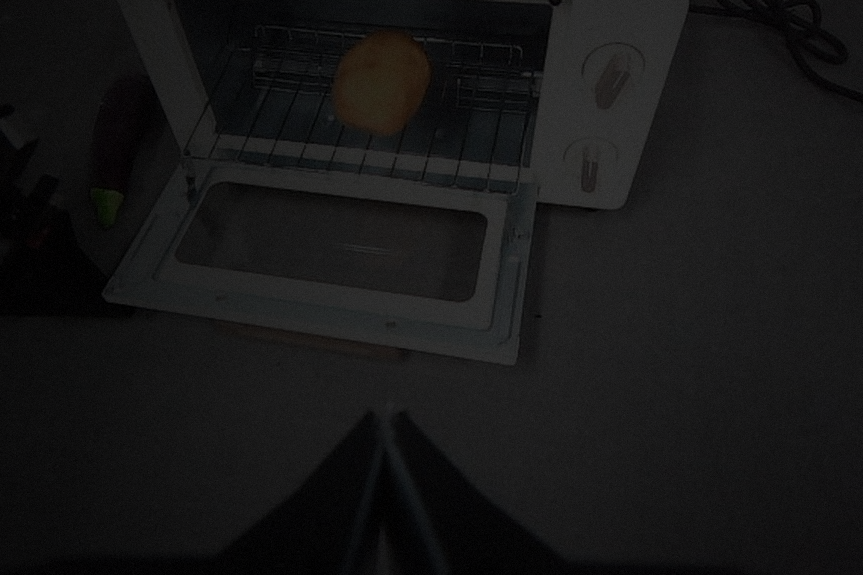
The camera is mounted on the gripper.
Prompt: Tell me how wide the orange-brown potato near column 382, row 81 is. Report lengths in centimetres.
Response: 7 centimeters.

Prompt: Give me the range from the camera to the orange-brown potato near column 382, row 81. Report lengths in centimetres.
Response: 46 centimeters.

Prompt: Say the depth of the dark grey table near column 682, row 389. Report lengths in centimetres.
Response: 47 centimeters.

